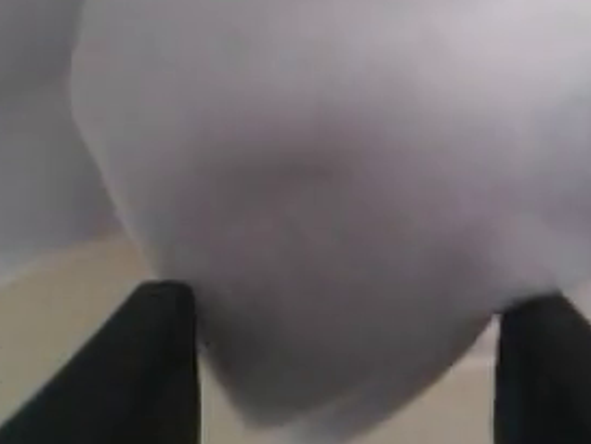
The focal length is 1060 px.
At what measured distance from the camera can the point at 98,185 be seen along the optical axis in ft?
0.54

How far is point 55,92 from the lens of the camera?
0.550 feet

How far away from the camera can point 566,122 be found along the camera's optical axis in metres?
0.14

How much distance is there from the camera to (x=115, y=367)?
9.8cm

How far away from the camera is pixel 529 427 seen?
0.11m

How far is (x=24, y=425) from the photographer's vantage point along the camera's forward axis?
9.0cm

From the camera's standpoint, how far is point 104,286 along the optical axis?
0.17 metres

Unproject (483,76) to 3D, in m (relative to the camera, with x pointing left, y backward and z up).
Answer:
(-0.025, -0.141, 0.019)

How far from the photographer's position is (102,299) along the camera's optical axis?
0.17 m

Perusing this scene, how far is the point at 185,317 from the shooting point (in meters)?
0.11
